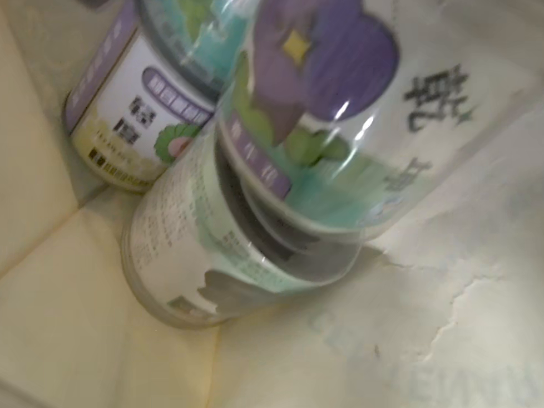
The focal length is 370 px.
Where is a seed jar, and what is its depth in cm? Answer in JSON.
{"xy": [210, 266], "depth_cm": 14.8}
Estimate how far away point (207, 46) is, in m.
0.147
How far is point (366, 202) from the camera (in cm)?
11.4
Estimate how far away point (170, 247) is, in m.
0.159
